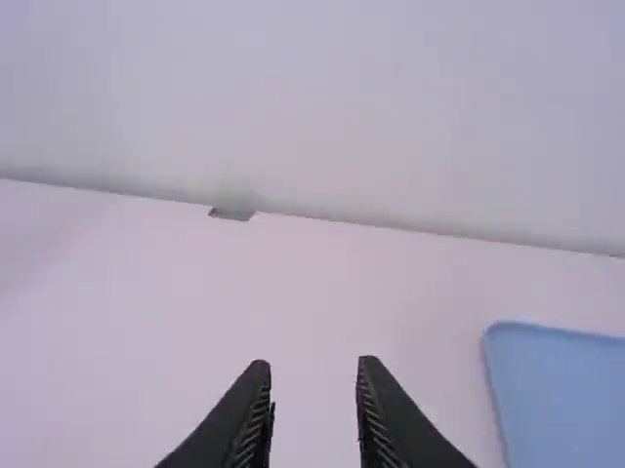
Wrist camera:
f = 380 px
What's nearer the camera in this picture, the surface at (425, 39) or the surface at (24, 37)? The surface at (425, 39).
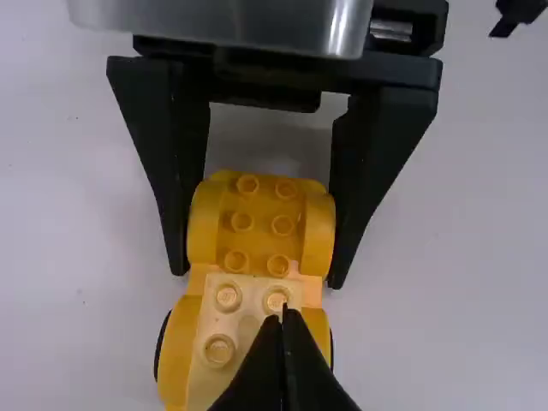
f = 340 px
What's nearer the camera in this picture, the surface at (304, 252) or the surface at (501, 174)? The surface at (304, 252).
